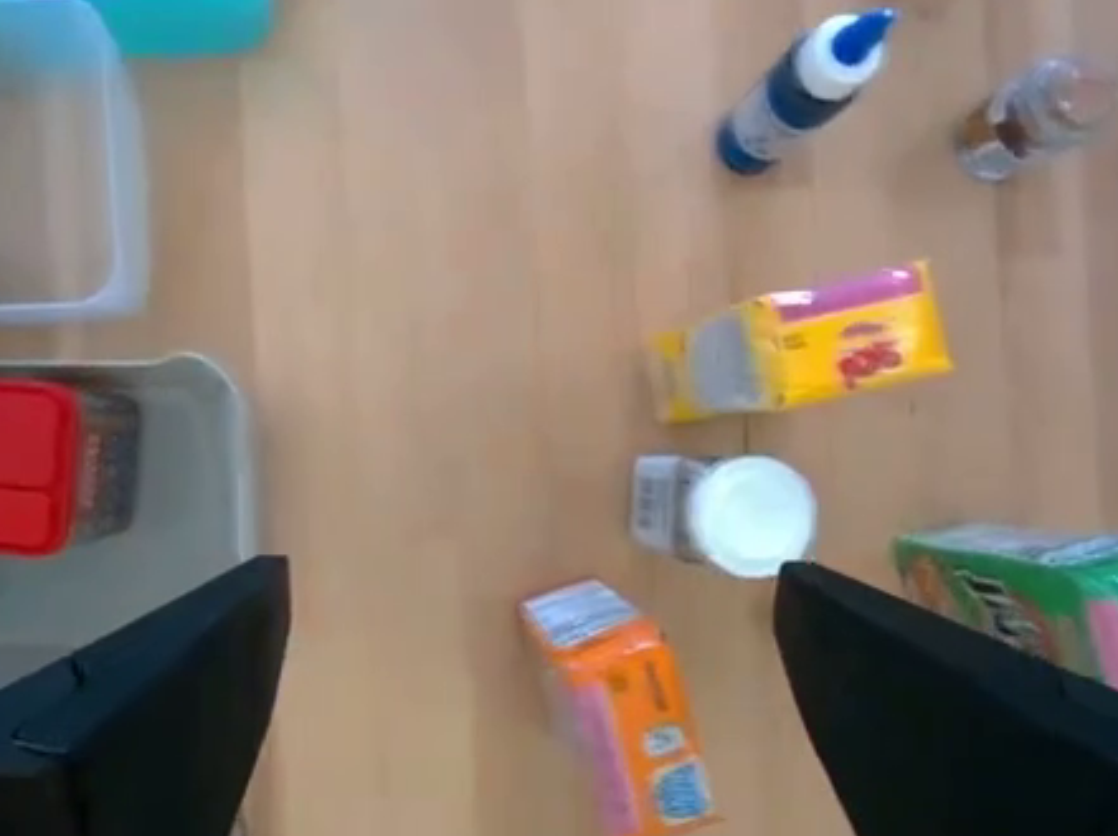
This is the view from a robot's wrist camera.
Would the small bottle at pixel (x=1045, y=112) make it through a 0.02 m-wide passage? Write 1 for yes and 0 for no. 0
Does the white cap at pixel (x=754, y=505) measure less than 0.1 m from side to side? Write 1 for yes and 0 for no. 1
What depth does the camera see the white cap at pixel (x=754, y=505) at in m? About 0.298 m.
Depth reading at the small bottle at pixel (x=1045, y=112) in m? About 0.359 m.
